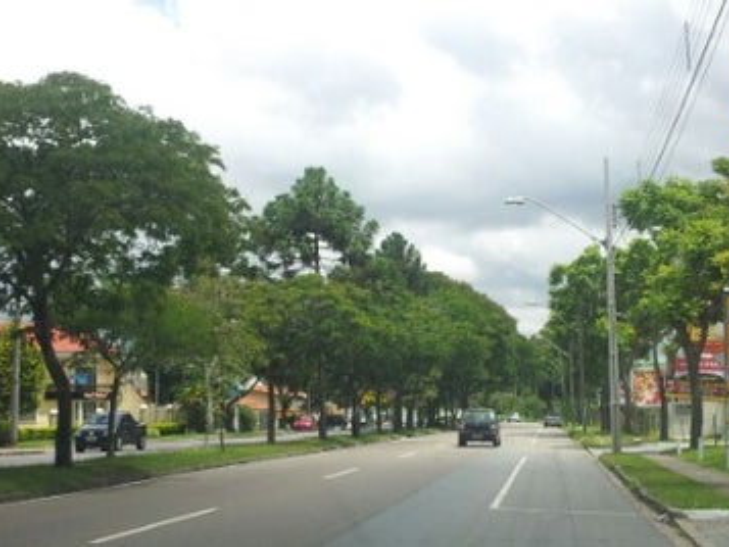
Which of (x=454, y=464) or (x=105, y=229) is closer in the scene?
(x=105, y=229)

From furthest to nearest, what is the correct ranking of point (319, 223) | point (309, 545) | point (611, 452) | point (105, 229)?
point (319, 223) → point (611, 452) → point (105, 229) → point (309, 545)

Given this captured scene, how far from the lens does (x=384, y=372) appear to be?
68520mm

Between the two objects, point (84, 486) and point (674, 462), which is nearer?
point (84, 486)

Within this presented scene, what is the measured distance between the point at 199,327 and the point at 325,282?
1879 cm

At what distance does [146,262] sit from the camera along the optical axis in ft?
91.2

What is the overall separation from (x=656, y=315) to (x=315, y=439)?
75.9 feet

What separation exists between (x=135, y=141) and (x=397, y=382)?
158ft

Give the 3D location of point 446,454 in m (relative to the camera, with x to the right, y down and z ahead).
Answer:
(2.83, 6.26, 43.85)

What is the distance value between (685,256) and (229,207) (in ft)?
47.0

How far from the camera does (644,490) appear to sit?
2296 centimetres

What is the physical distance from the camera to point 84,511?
19.4 meters

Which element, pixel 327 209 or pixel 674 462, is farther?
pixel 327 209

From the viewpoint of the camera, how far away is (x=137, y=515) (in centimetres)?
1835

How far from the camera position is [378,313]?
63077mm

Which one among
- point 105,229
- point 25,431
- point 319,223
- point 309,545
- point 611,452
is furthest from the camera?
point 319,223

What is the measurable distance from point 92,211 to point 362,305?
3617 cm

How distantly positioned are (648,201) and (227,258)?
18515 millimetres

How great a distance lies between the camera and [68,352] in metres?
74.8

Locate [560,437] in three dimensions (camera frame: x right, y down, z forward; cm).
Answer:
(1121, 940, 7246)

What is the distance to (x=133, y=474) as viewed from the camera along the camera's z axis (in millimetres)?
28840

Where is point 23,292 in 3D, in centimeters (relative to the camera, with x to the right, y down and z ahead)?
(-748, 43, 2761)

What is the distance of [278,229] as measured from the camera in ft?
244
